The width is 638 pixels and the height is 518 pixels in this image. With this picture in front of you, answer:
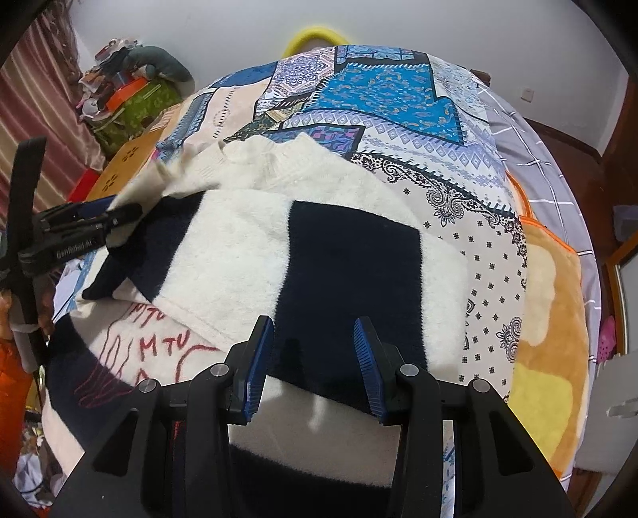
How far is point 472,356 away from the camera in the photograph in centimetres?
17.6

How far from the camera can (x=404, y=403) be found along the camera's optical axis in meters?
0.065

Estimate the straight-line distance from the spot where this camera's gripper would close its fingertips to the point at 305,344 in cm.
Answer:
2.2

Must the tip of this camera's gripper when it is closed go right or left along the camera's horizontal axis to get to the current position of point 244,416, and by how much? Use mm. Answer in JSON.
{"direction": "left", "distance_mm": 22}

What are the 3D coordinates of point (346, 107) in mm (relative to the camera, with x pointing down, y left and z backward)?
(-234, -52, -313)

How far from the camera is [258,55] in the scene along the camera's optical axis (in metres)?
1.036

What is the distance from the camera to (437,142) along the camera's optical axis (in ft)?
0.925

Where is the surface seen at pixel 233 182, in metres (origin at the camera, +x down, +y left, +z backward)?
(-0.086, 0.082, -0.240)

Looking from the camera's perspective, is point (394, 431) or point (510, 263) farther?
point (510, 263)

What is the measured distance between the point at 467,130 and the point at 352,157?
211mm

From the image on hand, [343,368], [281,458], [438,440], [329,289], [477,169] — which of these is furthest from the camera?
[477,169]

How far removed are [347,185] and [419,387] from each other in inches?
7.15

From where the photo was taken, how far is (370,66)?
404mm

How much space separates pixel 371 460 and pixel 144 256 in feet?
0.818

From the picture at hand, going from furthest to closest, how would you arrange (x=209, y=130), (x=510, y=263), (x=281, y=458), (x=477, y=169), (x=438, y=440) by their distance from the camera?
(x=209, y=130)
(x=477, y=169)
(x=510, y=263)
(x=281, y=458)
(x=438, y=440)

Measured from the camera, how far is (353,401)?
12.7 centimetres

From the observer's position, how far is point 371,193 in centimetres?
20.8

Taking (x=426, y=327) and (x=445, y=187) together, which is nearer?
(x=426, y=327)

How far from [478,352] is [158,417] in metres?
0.237

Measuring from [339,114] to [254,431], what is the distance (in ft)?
1.192

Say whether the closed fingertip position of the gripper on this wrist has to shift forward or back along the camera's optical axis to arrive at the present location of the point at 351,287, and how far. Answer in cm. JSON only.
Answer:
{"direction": "forward", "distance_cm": 3.6}

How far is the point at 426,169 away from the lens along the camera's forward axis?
0.238 m

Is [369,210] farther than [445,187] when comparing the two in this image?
No

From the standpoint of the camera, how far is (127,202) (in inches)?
7.27

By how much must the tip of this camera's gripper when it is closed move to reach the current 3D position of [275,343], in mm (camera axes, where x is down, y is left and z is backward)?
(14, 24, -20)

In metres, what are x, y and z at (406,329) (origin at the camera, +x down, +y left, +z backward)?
(0.041, -0.060, -0.145)

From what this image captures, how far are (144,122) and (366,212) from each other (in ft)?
4.373
